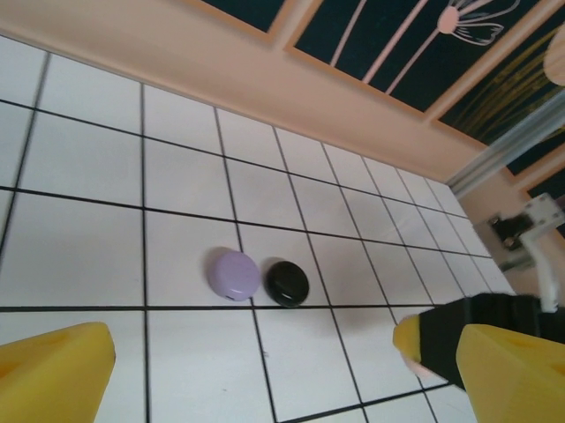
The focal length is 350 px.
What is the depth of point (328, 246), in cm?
45.0
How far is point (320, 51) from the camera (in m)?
0.50
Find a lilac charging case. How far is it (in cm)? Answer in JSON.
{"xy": [234, 275], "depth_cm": 32.0}
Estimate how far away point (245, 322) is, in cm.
32.0
